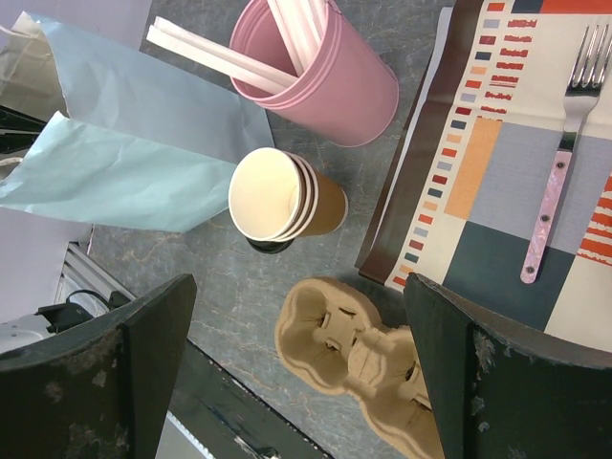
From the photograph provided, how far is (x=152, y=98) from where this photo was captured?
35.9 centimetres

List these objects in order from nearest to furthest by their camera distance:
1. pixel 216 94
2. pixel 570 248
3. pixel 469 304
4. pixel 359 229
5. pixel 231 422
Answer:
pixel 469 304 < pixel 570 248 < pixel 359 229 < pixel 216 94 < pixel 231 422

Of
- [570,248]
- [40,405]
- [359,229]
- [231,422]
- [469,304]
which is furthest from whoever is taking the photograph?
[231,422]

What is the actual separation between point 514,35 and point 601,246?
20.3cm

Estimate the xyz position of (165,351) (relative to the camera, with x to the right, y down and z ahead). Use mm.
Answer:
(-44, 39, 119)

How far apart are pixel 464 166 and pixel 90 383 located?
0.364 metres

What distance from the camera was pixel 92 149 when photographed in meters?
0.349

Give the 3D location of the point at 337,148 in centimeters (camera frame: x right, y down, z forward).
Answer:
(3.9, -9.8, 44.9)

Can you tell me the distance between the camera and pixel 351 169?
1.431 feet

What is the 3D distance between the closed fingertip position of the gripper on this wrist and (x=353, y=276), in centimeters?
28.3

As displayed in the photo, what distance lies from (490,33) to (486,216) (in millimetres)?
175

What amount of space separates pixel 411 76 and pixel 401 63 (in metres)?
0.021

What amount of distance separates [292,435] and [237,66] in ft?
1.367

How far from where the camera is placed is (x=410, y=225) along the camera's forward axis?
1.285ft

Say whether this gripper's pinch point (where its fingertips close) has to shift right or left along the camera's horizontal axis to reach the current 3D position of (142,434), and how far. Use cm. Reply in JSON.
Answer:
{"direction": "left", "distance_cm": 4.3}

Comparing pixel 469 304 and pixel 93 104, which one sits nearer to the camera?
pixel 469 304

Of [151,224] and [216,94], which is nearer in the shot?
[216,94]

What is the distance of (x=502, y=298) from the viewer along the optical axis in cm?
33.7

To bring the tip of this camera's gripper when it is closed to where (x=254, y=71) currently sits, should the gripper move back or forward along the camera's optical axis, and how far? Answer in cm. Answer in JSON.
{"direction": "forward", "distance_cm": 18.7}

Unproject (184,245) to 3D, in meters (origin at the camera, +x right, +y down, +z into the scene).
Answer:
(-0.191, 0.024, 0.593)

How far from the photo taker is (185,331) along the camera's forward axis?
0.456ft

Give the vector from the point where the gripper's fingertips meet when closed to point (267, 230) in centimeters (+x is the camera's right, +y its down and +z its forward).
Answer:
(-3.6, -2.0, 23.3)

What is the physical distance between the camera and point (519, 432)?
0.072 m

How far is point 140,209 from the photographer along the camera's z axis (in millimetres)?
478

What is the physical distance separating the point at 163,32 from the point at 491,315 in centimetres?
31.6

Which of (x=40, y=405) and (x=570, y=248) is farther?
(x=570, y=248)

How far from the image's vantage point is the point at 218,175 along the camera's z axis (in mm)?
453
